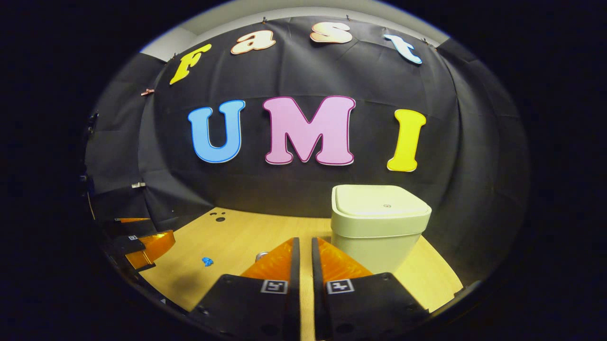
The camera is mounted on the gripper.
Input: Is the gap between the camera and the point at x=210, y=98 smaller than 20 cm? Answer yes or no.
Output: no
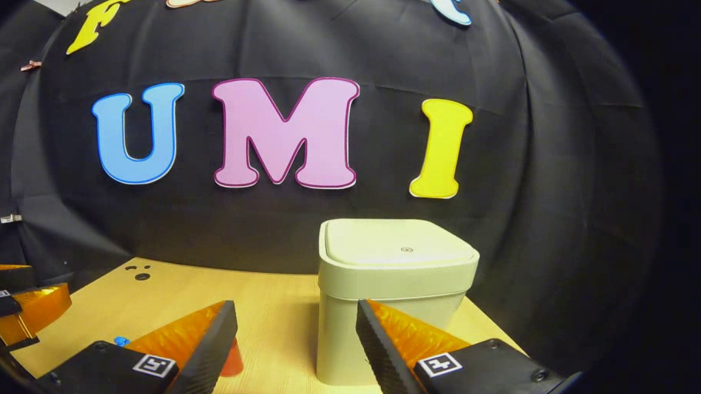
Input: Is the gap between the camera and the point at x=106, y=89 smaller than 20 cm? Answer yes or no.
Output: no
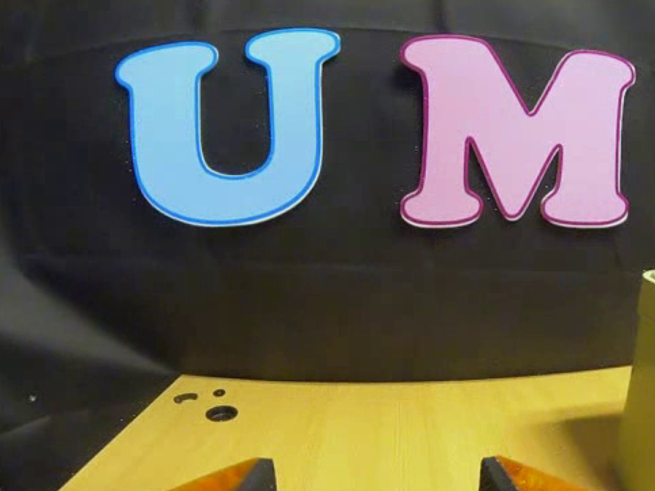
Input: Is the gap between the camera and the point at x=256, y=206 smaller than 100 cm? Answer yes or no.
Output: yes
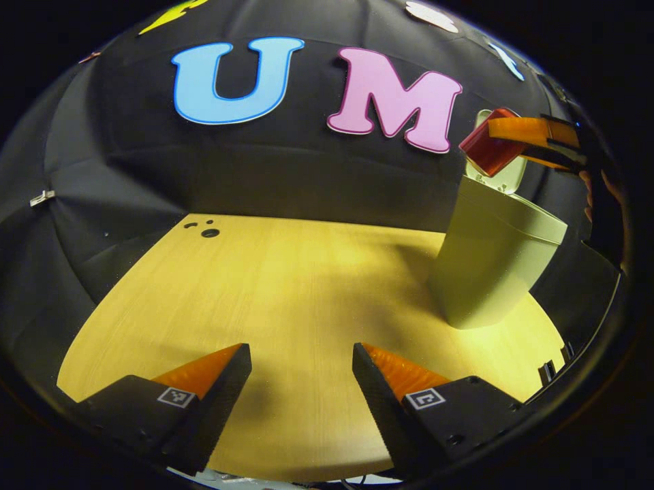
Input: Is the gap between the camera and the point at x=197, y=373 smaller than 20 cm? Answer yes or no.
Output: yes
